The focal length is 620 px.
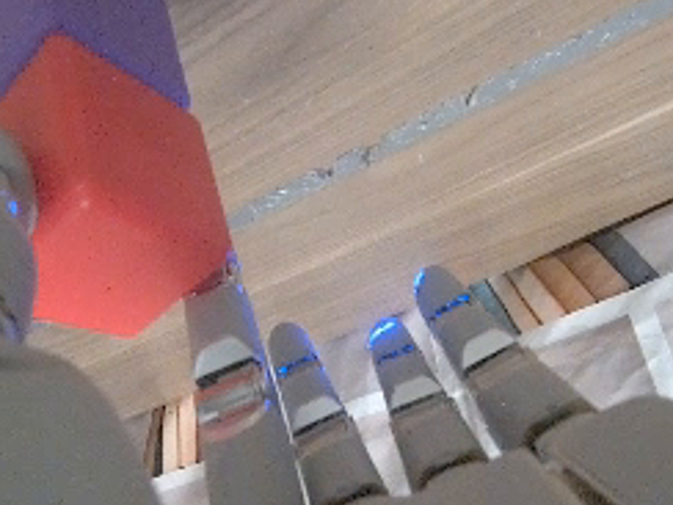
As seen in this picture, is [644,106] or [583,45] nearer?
[583,45]

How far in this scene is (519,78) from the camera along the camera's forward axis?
0.315 m

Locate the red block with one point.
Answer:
(111, 191)

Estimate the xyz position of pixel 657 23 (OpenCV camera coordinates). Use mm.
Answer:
(150, -95, 304)

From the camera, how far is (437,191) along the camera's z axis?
396 millimetres

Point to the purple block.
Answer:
[67, 23]

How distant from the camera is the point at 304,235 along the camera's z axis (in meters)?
0.404

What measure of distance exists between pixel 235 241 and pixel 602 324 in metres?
0.299

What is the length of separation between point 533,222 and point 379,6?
26.2 cm

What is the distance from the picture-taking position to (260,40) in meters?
0.255

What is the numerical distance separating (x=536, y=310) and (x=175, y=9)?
39.0 centimetres

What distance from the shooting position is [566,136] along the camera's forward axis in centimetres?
37.6

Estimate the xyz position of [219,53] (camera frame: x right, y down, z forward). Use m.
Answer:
(-0.046, -0.069, 0.256)

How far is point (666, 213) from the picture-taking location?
494mm

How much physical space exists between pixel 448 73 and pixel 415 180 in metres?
0.087

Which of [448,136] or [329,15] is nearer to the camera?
[329,15]

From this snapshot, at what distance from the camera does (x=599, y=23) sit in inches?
11.60

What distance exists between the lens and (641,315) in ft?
1.568
